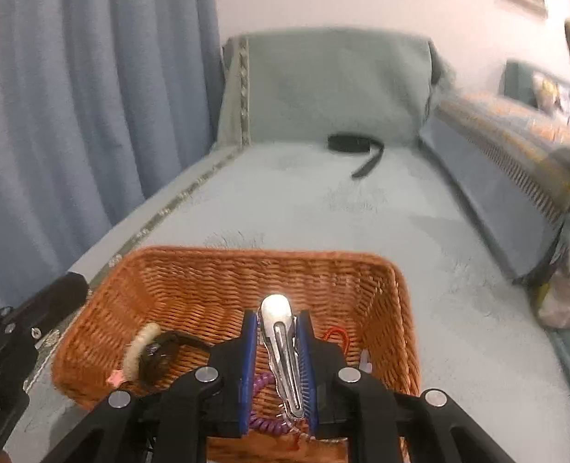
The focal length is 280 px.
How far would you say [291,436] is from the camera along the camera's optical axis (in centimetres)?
16.4

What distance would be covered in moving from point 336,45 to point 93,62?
78.5 centimetres

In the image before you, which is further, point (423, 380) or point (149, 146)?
point (149, 146)

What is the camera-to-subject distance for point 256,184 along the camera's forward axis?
2.073 ft

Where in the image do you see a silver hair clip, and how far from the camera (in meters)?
[281, 345], 0.116 meters

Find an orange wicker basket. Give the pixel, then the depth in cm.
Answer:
(168, 288), 31.1 cm

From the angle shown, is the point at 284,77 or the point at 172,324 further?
the point at 284,77

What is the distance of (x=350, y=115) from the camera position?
926mm

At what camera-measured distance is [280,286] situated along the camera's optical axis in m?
0.276

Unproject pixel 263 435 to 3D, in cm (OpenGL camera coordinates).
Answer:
(-1.5, -14.6, -16.6)

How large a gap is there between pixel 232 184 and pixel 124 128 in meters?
0.332

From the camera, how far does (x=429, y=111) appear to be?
0.845m

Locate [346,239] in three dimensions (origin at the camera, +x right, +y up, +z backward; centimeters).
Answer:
(9.1, -1.1, -41.4)

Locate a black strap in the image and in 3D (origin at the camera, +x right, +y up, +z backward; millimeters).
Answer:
(355, 145), at (225, 276, -863)

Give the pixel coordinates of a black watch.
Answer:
(161, 354)

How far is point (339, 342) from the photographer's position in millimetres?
241

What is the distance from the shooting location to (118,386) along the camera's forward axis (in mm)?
194

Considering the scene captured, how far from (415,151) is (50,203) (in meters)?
1.060

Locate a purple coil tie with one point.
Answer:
[263, 414]

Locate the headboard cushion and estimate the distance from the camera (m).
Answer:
(325, 86), 0.912 m

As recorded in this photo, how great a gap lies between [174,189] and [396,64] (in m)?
0.847

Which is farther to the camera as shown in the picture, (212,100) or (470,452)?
(212,100)

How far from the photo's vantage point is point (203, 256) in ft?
0.941
